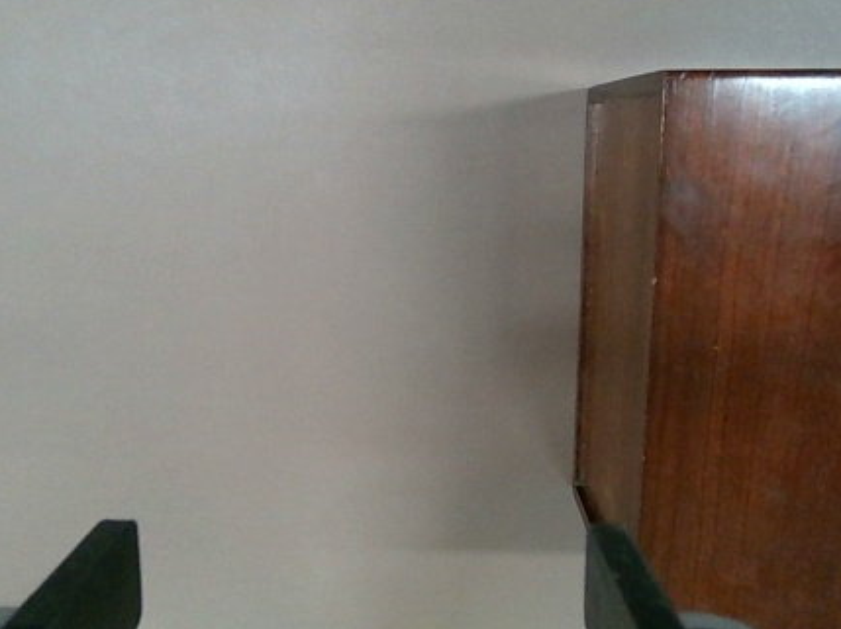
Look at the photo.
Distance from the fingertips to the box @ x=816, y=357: 35.2cm.
